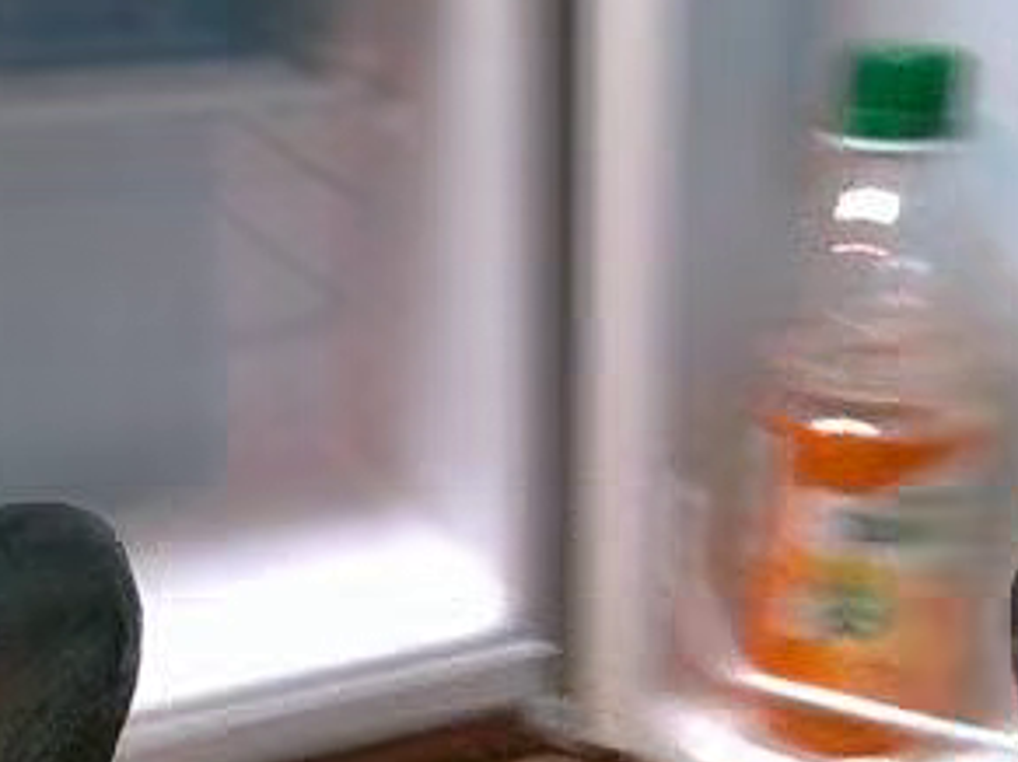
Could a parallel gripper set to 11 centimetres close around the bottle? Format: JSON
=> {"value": true}
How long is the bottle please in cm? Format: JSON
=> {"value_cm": 17.3}
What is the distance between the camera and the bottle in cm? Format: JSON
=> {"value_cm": 37.4}
